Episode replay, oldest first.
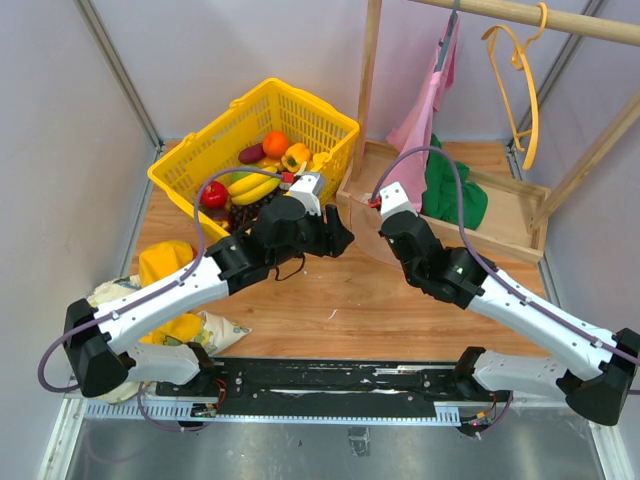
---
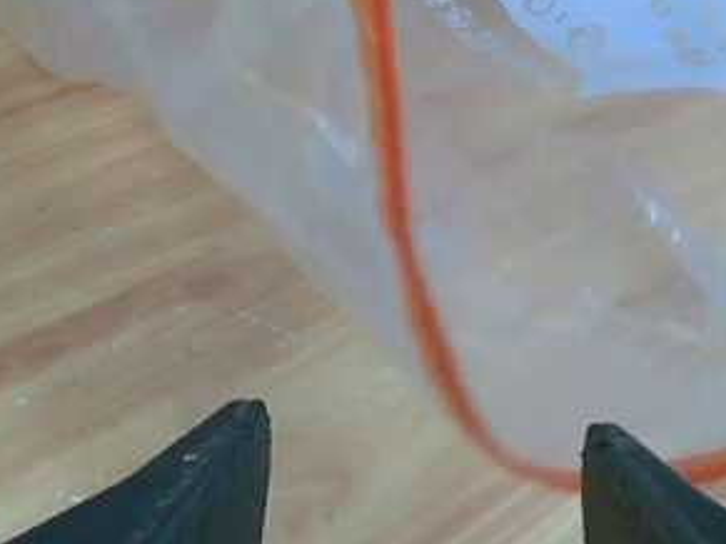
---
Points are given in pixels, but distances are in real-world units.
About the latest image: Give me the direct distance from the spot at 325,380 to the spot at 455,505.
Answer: approx. 7.8 centimeters
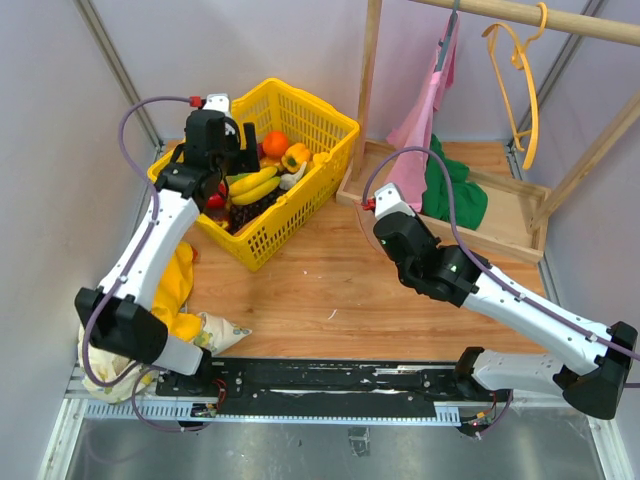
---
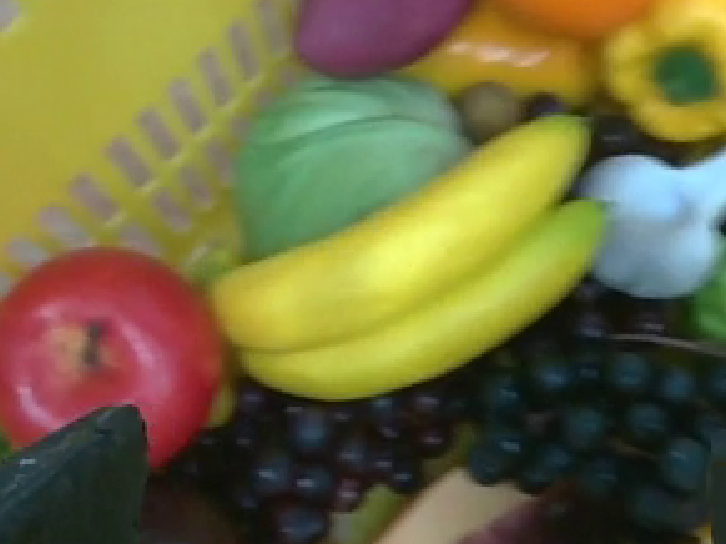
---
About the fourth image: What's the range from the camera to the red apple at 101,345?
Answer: approx. 31.8 centimeters
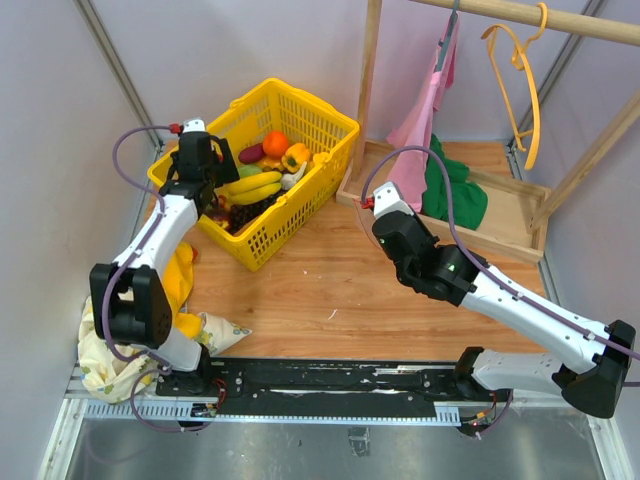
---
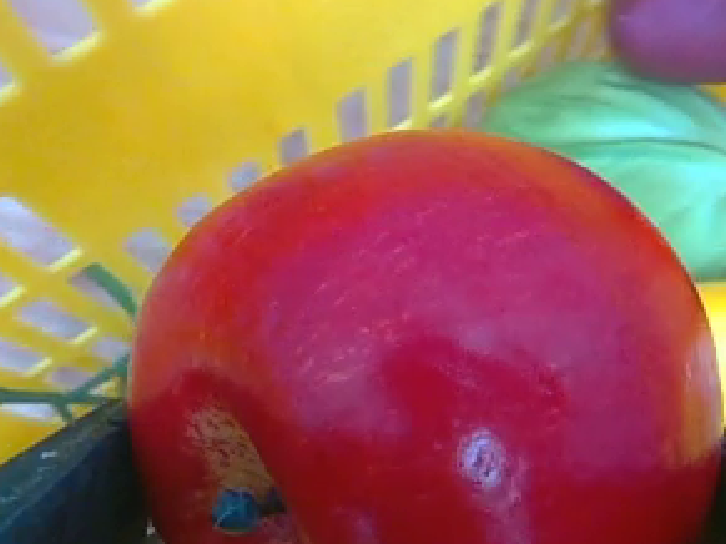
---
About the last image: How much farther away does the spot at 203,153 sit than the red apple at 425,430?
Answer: approx. 12.1 centimeters
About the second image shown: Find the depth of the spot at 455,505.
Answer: approx. 41.6 centimeters
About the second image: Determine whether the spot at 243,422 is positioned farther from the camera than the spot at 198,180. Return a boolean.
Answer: false
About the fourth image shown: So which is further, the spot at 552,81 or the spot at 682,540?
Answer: the spot at 552,81
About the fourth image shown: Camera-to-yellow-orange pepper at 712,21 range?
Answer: approx. 35.3 centimeters
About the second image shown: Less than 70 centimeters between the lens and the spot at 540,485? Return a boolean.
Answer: true
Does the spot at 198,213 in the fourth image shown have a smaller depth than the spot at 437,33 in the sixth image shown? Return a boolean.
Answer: false
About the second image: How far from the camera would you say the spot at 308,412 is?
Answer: approx. 40.3 centimeters
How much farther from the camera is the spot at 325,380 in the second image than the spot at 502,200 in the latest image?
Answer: 29.7 centimeters
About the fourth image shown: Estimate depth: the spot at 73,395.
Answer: approx. 31.6 centimeters
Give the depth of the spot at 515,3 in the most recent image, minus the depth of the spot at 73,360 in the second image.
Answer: -11.4 centimeters
